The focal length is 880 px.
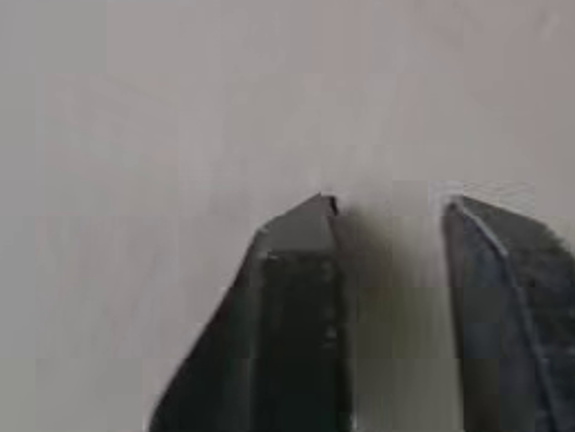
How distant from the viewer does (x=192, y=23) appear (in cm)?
11.0

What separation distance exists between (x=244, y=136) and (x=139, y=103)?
13 millimetres

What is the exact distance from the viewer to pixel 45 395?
0.10 meters

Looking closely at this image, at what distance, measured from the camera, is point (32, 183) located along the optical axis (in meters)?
0.10

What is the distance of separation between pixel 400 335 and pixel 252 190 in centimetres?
2.5

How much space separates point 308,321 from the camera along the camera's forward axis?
73mm

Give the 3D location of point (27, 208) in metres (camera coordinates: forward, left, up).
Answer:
(0.105, 0.031, 0.001)

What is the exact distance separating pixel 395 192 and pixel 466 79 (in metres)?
0.02

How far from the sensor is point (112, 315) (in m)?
0.10

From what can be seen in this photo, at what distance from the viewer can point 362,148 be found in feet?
0.36

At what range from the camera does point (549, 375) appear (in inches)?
2.66

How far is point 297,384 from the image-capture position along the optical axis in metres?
0.07

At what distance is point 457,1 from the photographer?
0.12m

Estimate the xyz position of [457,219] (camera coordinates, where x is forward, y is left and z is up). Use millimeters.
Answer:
(100, -20, 0)

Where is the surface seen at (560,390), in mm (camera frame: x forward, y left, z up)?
(66, -21, -13)

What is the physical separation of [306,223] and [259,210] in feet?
0.05

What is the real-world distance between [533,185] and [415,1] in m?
0.03
